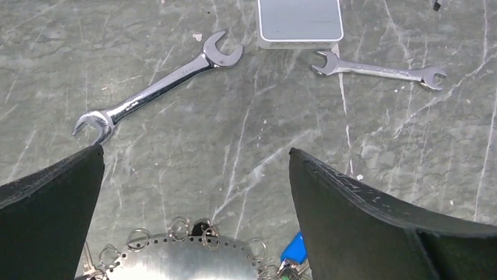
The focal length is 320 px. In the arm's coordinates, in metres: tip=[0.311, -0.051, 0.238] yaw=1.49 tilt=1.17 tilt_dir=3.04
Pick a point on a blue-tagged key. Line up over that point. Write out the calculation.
Blue-tagged key: pixel (295, 252)
Going straight down, the gripper lands at: (191, 185)
Error right in the image: about 0.115 m
Error up in the image: about -0.071 m
Image right, in the arm's axes = (cos(yaw), sin(yaw)) = (cos(1.49), sin(1.49)) = (0.081, 0.997)
Image up, in the arm's axes = (-sin(yaw), cos(yaw)) = (-0.997, 0.081)
Move = error right * image right + error up * image up = 0.115 * (0.081, 0.997) + (-0.071) * (-0.997, 0.081) = (0.080, 0.109) m
Target = tip + move = (0.311, -0.051) + (0.080, 0.109) = (0.391, 0.058) m
Distance to move = sqrt(0.080^2 + 0.109^2) = 0.135 m
Lined up before moving (within 0.02 m)? 0.135 >= 0.02, so no
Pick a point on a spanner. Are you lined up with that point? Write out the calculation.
Spanner: pixel (424, 74)
Going straight down, the gripper lands at: (191, 185)
Error right in the image: about 0.291 m
Error up in the image: about 0.140 m
Image right, in the arm's axes = (cos(yaw), sin(yaw)) = (cos(1.49), sin(1.49)) = (0.081, 0.997)
Image up, in the arm's axes = (-sin(yaw), cos(yaw)) = (-0.997, 0.081)
Move = error right * image right + error up * image up = 0.291 * (0.081, 0.997) + 0.140 * (-0.997, 0.081) = (-0.116, 0.301) m
Target = tip + move = (0.311, -0.051) + (-0.116, 0.301) = (0.195, 0.250) m
Distance to move = sqrt((-0.116)^2 + 0.301^2) = 0.323 m
Lined up (within 0.02 m)? 0.323 >= 0.02, so no
